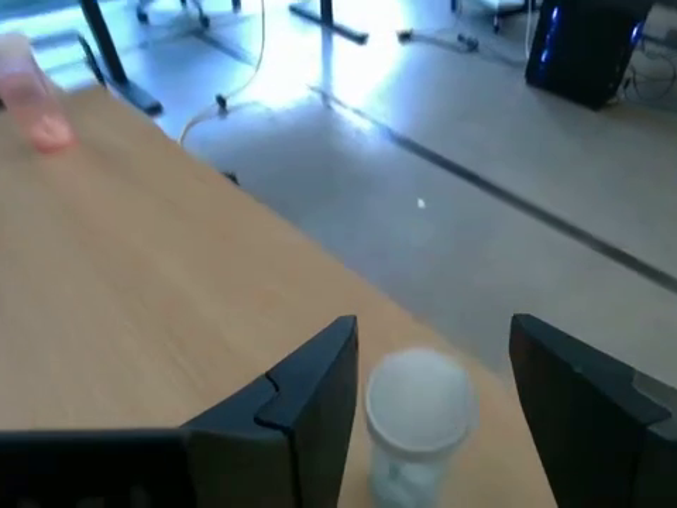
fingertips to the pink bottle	Left: 219 mm, up: 50 mm, forward: 170 mm.
